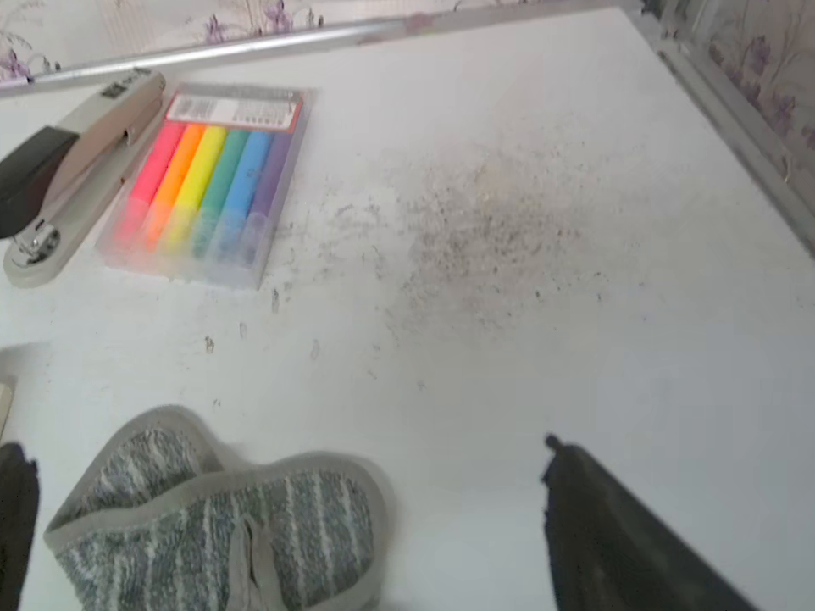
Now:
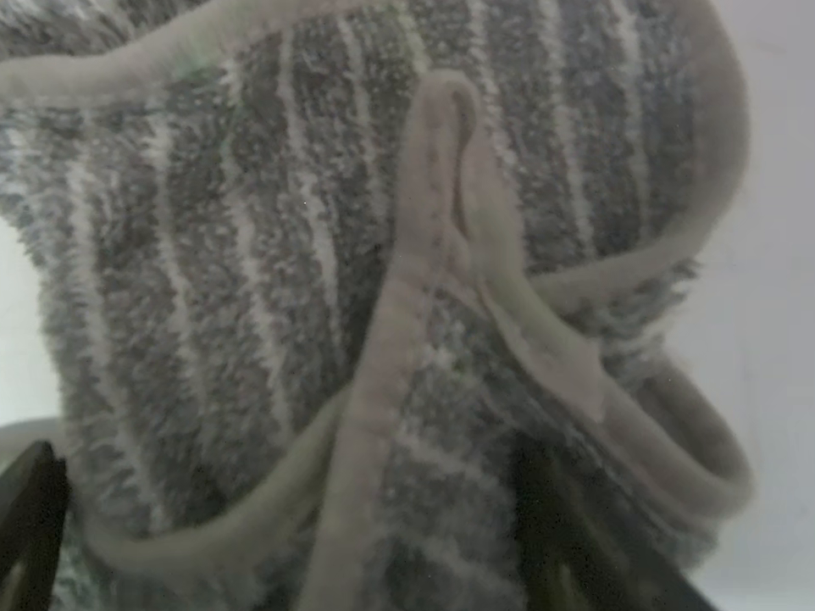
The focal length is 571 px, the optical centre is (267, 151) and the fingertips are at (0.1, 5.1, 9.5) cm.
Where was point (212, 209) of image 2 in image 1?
[168, 580]
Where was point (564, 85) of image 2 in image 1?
[325, 525]
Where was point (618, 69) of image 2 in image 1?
[344, 517]
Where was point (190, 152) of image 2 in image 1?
[163, 550]
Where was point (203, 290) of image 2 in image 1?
out of view
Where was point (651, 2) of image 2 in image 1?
[356, 487]
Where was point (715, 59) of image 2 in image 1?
[379, 513]
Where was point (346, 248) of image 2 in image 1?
[221, 600]
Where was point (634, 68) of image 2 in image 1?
[350, 517]
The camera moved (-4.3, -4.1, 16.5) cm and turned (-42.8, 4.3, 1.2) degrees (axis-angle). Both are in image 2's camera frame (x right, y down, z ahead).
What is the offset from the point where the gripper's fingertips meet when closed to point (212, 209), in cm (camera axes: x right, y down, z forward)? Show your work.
Same point in image 1: (168, 580)
Lens distortion: small, but non-square pixels can throw off triangulation
Depth by eye ≈ 8.9 cm
Right of the camera = (x - centre x) × depth / focal length = (212 - 267) × 8.9 / 571 = -0.9 cm
Down from the camera = (y - centre y) × depth / focal length = (209 - 151) × 8.9 / 571 = 0.9 cm
Offset = (right, down, depth) - fingertips = (-0.9, 0.9, 8.9) - (0.1, 5.1, 9.5) = (-1.0, -4.2, -0.6) cm
Between the fingers? no
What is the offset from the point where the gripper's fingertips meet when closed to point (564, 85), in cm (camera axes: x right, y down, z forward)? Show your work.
Same point in image 1: (325, 525)
Lens distortion: small
Without the rotation = (325, 525) rotated by (42.8, -4.3, -1.2) degrees = (277, 53)
Disparity in x = 277 - 564 = -287 px
Pixels from centre = 277 - 267 = 10 px
Depth = (focal length × move right - pixels from centre × move ahead) / disparity = (571 × (-4.3) - 10 × 16.5) / (-287) = (-2455.3 - 165) / (-287) = -2620.3 / (-287) = 9.1 cm
Right of the camera = (x - centre x) × depth / focal length = (564 - 267) × 9.1 / 571 = 4.7 cm
Down from the camera = (y - centre y) × depth / focal length = (85 - 151) × 9.1 / 571 = -1.1 cm
Offset = (right, down, depth) - fingertips = (4.7, -1.1, 9.1) - (0.1, 5.1, 9.5) = (4.6, -6.2, -0.4) cm
Between the fingers? no
